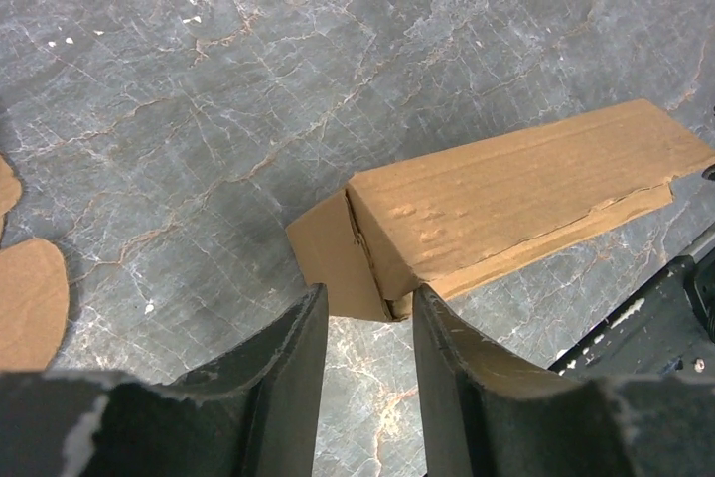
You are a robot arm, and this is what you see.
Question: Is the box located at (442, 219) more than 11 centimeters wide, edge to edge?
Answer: no

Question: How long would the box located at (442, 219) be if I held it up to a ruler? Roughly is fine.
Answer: roughly 20 centimeters

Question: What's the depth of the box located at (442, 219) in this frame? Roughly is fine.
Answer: roughly 15 centimeters

